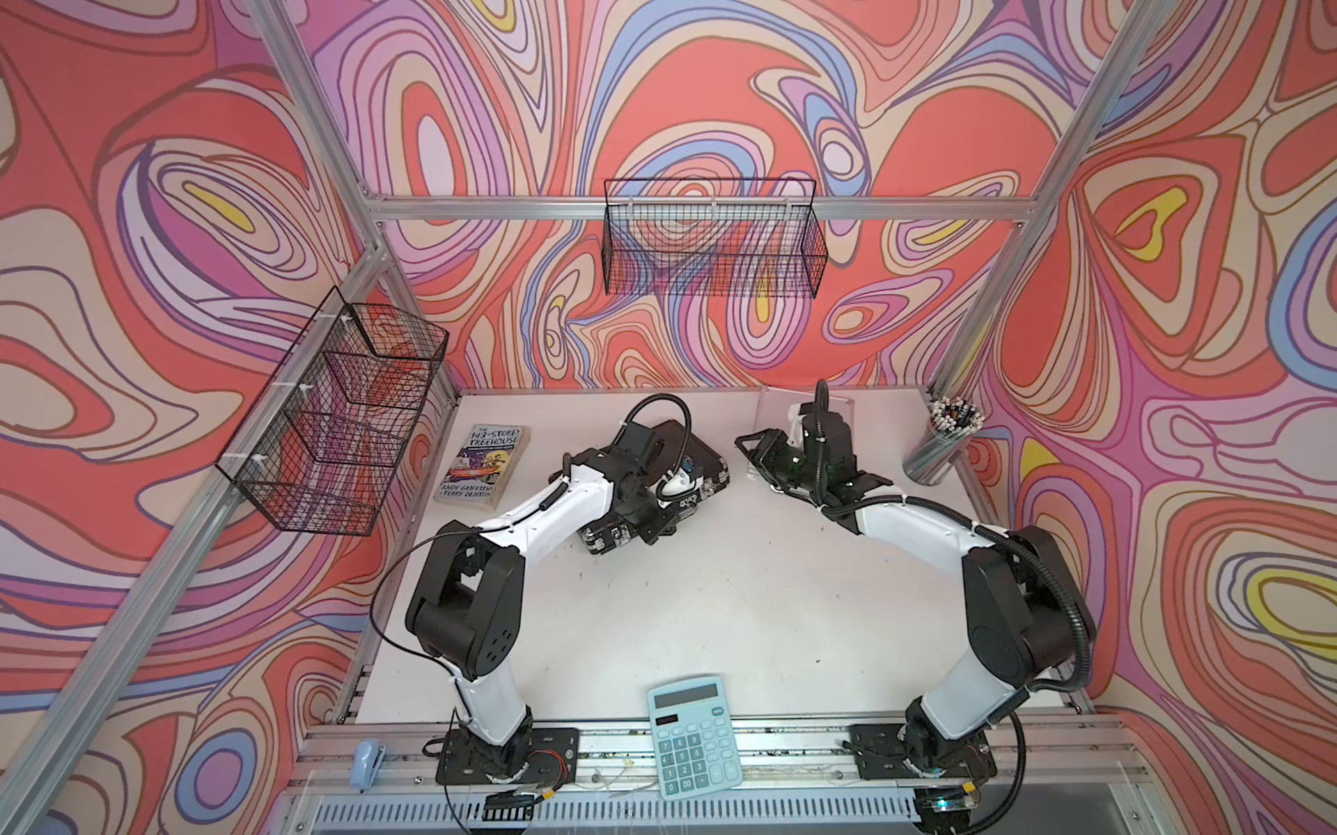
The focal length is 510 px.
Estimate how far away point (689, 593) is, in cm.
91.2
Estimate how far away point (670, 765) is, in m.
0.726
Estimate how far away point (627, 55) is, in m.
0.765
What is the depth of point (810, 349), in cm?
118.0
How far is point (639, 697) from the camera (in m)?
0.781
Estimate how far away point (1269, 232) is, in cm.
56.9
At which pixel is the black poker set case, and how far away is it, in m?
(691, 469), 0.808 m
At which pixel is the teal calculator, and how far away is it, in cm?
(693, 739), 74.2 cm
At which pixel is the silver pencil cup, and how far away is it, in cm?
(952, 422), 92.9 cm
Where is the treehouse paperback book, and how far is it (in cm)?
(486, 462), 105.4 cm
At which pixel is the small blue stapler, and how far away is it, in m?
(369, 754), 0.719 m
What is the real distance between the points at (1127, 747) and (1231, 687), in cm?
22.8
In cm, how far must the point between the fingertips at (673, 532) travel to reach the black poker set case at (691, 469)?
14.4
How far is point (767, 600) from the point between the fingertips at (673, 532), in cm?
20.9
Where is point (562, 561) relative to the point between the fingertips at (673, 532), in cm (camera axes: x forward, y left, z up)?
6.5, 20.7, -6.6
